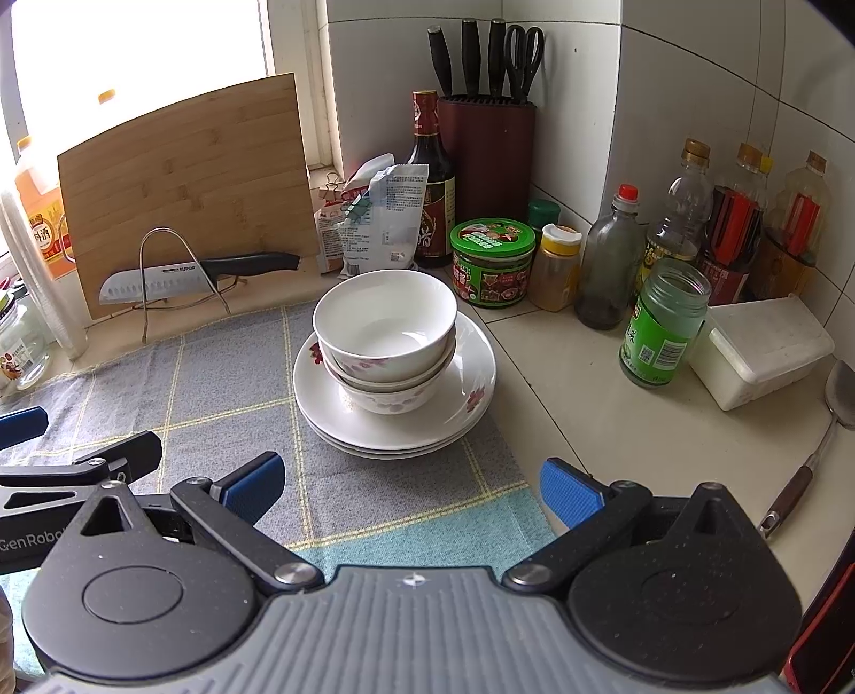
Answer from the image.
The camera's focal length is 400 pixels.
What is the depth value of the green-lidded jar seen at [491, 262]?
0.43 meters
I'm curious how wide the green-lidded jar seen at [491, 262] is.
0.09 meters
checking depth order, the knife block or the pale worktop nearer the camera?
the pale worktop
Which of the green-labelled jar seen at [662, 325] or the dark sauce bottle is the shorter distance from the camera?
the green-labelled jar
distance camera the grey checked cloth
0.40 meters
